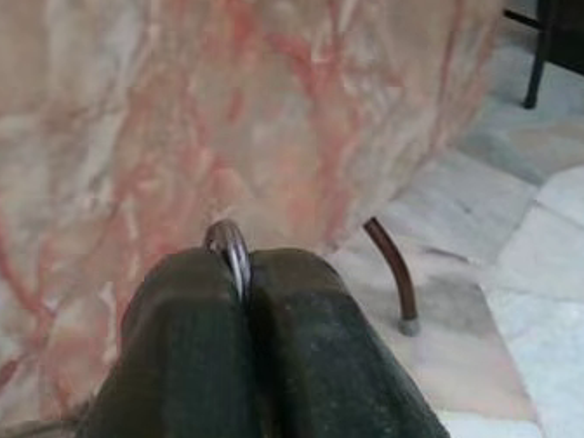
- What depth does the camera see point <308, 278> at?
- ~3.2 inches
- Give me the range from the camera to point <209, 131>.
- ~19.3 inches
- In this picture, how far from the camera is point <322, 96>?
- ~23.9 inches
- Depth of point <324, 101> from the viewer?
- ~24.2 inches
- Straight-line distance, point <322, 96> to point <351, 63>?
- ~1.8 inches
